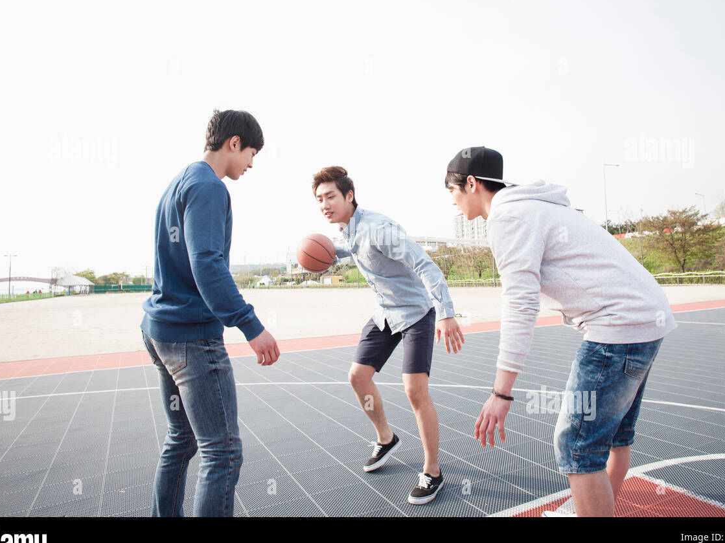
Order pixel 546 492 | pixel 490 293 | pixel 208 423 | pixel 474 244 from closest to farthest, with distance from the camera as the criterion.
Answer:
pixel 208 423 < pixel 546 492 < pixel 490 293 < pixel 474 244

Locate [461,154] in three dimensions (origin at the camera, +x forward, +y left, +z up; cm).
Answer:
(230, -48, 56)

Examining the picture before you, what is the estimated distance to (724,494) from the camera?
2873 millimetres

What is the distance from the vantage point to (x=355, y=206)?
3716 millimetres

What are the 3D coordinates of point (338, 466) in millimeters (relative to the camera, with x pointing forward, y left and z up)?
(3542, 174, -1427)

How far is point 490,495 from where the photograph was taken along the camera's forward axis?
2977mm

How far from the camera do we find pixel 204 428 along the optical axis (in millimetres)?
2031

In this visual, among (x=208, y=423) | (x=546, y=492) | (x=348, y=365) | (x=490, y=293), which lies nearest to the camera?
(x=208, y=423)

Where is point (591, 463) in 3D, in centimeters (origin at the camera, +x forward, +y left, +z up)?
(190, -90, -75)

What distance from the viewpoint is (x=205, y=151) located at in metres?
2.36

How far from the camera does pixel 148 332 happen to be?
2195mm

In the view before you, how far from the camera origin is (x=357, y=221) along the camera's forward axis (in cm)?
360

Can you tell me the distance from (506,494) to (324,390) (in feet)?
11.1

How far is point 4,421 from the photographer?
504 cm

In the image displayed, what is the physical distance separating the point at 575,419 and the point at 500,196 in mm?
966

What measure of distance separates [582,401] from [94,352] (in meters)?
10.6

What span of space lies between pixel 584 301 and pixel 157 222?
1.94 metres

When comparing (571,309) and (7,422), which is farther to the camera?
(7,422)

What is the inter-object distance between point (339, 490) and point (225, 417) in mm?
1405

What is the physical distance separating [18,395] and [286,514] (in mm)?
5270

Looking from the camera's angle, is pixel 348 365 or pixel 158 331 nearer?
pixel 158 331

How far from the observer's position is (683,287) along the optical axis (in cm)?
3159

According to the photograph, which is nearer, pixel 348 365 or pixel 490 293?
pixel 348 365
